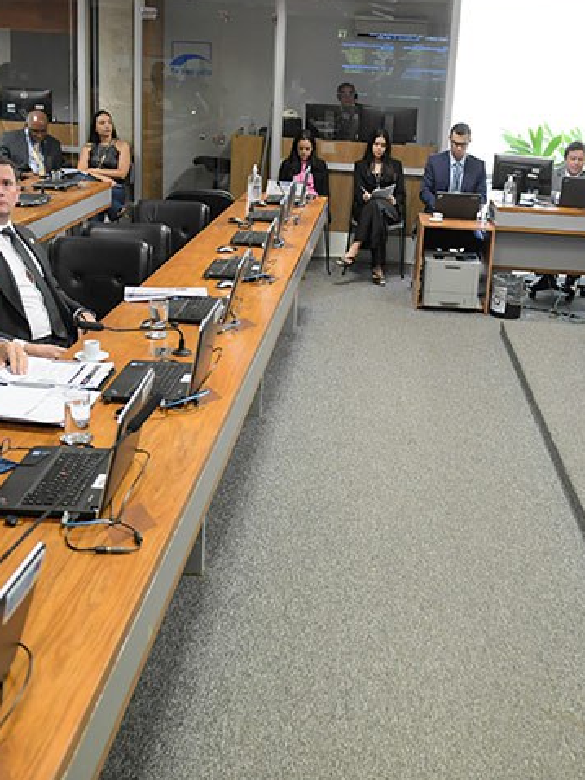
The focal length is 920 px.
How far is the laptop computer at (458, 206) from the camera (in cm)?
713.7
